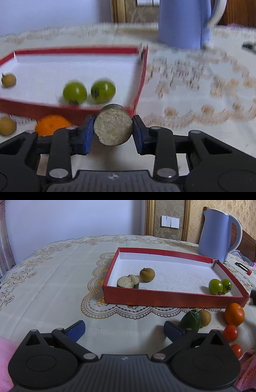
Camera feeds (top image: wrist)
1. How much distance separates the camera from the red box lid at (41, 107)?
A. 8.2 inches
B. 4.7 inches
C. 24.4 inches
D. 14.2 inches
A.
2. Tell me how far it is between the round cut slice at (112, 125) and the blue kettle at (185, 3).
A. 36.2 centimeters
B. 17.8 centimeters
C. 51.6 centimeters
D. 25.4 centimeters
A.
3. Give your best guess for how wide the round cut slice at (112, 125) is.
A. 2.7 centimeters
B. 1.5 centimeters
A.
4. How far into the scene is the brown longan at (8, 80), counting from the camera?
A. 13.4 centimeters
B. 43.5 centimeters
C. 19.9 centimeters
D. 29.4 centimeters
D.
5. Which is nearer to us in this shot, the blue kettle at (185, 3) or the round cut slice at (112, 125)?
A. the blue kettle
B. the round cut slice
B.
